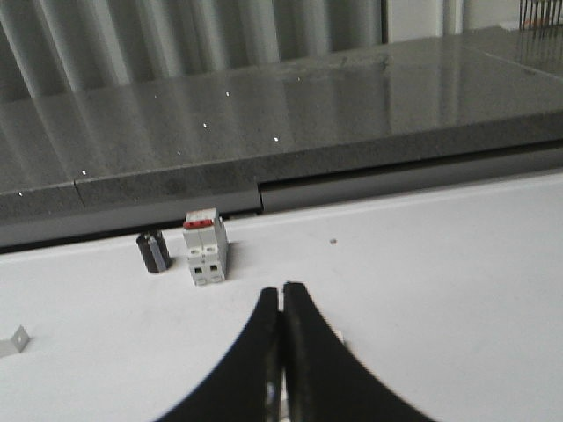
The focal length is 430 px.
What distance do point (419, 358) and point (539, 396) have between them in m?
0.088

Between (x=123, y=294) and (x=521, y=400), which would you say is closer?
(x=521, y=400)

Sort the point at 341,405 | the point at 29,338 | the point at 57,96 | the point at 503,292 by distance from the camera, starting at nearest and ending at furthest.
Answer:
1. the point at 341,405
2. the point at 503,292
3. the point at 29,338
4. the point at 57,96

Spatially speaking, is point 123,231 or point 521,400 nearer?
point 521,400

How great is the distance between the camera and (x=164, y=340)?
1.401ft

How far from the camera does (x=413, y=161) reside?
1.962 ft

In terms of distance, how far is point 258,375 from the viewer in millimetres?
73

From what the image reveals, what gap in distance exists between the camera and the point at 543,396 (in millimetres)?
321

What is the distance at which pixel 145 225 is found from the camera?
609 mm

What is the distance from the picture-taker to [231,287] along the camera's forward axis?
481mm

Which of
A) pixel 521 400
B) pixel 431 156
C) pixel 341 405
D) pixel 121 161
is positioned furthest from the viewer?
pixel 121 161

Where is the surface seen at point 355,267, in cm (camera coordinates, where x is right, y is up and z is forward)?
(8.5, -7.4, 48.0)

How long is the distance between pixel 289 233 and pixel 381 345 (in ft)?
0.683

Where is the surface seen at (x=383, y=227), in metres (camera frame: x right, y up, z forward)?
(0.131, -0.033, 0.539)

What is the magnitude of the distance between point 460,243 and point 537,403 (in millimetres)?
200

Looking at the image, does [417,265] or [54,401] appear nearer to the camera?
[54,401]

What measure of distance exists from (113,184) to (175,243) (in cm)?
10.9

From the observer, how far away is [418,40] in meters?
1.050

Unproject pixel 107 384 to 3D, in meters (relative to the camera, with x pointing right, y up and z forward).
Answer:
(-0.153, -0.164, 0.390)

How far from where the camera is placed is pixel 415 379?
34.9 cm

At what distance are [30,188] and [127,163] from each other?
0.122 meters

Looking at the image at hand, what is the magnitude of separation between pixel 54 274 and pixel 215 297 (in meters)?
0.232

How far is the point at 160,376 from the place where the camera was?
390 mm
